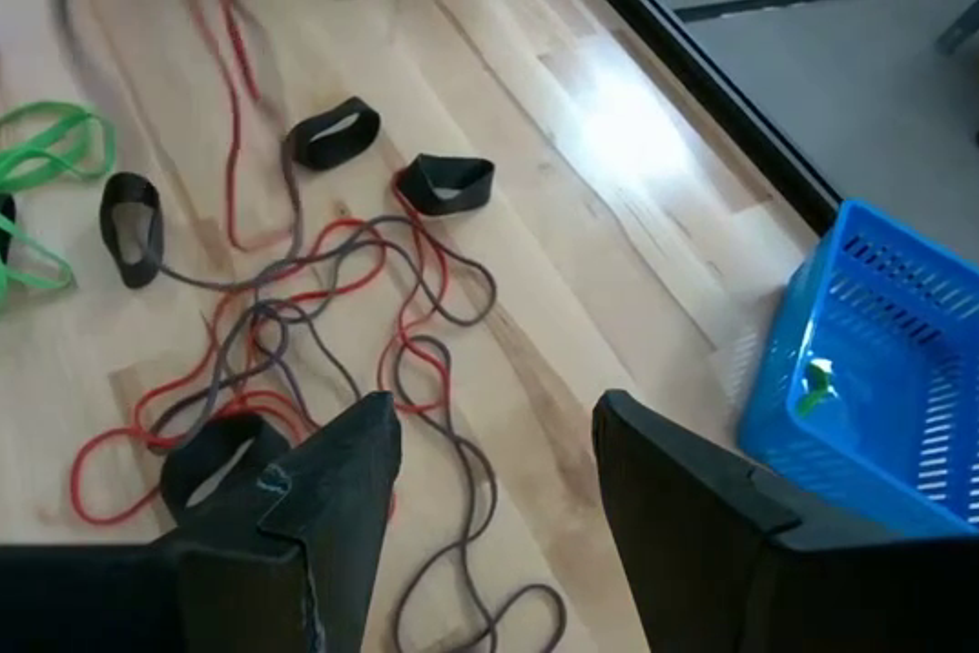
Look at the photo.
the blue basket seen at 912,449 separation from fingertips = 30.4 cm
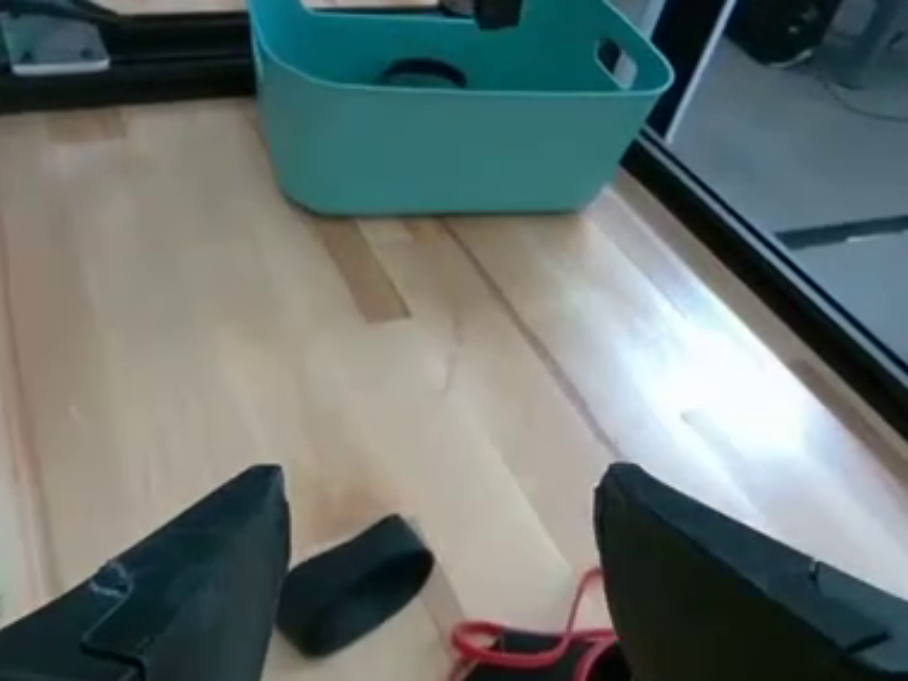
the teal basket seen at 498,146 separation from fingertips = 29.1 cm
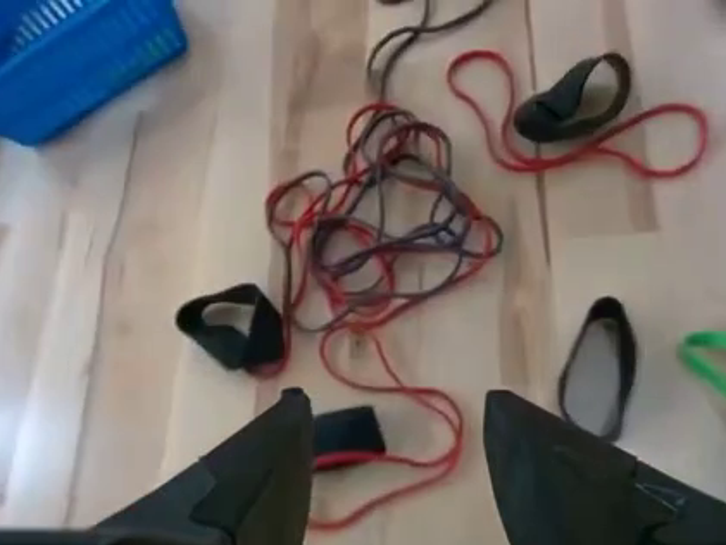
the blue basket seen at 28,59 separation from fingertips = 30.9 cm
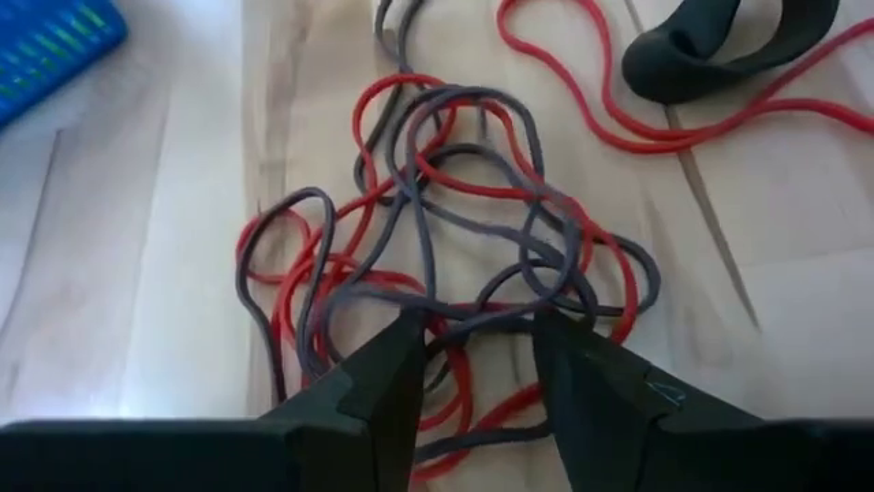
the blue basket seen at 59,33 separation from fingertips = 21.2 cm
